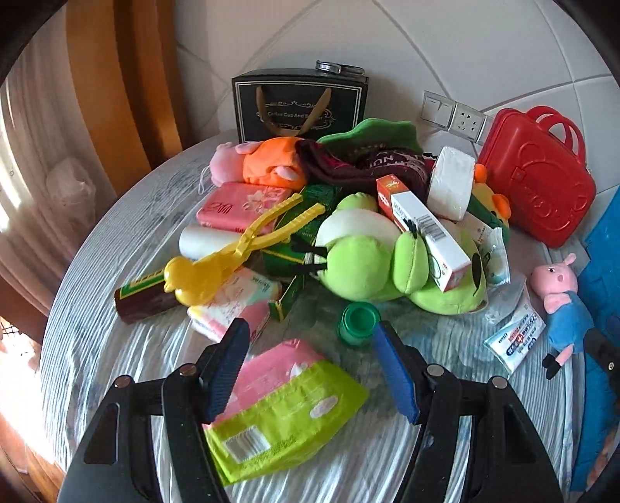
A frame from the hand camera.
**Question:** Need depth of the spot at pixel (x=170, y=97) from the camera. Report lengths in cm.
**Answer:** 42.0

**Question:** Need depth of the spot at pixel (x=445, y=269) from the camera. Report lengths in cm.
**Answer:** 17.3

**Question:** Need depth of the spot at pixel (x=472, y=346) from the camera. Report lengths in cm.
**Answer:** 24.6

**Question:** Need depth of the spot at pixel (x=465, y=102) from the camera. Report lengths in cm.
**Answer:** 36.9

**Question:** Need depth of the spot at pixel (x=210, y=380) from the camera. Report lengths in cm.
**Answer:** 7.0

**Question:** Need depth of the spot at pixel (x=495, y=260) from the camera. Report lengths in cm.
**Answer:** 22.1

